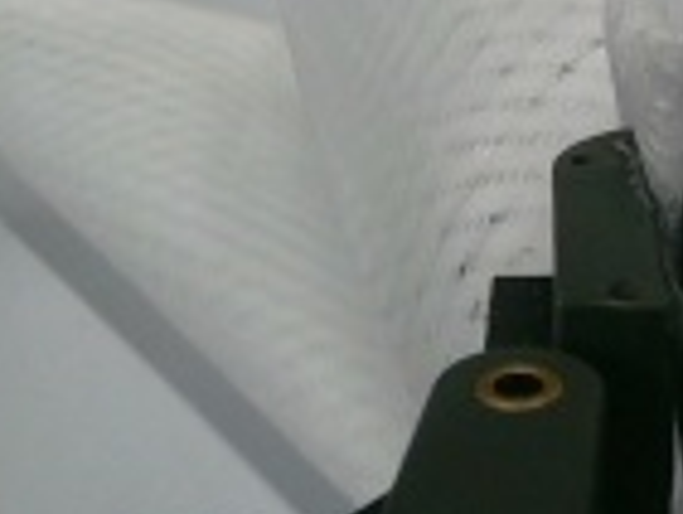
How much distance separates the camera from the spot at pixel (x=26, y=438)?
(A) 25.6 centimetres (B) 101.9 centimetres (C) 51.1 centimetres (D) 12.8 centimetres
(A) 25.6 centimetres
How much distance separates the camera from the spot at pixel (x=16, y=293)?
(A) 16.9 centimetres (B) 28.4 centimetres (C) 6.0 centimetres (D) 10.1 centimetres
(B) 28.4 centimetres
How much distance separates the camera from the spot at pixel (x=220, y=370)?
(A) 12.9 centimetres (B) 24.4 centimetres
(B) 24.4 centimetres
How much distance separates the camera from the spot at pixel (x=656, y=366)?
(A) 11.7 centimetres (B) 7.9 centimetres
(B) 7.9 centimetres
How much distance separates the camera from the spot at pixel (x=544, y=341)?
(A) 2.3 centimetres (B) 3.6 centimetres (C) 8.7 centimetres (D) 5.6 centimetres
(C) 8.7 centimetres
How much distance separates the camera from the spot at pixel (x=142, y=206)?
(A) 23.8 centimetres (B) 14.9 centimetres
(A) 23.8 centimetres
